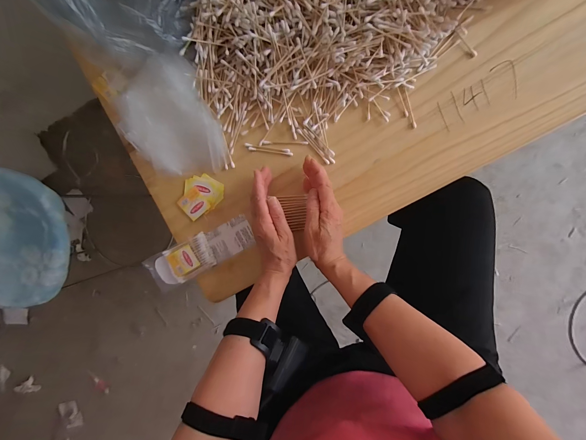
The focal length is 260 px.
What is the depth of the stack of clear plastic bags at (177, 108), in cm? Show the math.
Endpoints: (150, 56), (206, 171)
Real size ≈ 19.8 cm
Size in the image = √((206 − 150)² + (171 − 56)²) = 128 px
Distance from the camera = focal length × real size / size in the image = 260 × 19.8 / 128 = 40.2 cm
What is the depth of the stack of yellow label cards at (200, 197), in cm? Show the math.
Endpoints: (185, 214), (218, 181)
Real size ≈ 7.6 cm
Size in the image = √((218 − 185)² + (214 − 181)²) = 47 px
Distance from the camera = focal length × real size / size in the image = 260 × 7.6 / 47 = 42.0 cm
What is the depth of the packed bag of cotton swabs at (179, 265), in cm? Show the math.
Endpoints: (152, 277), (211, 249)
Real size ≈ 10.9 cm
Size in the image = √((211 − 152)² + (277 − 249)²) = 65 px
Distance from the camera = focal length × real size / size in the image = 260 × 10.9 / 65 = 43.6 cm
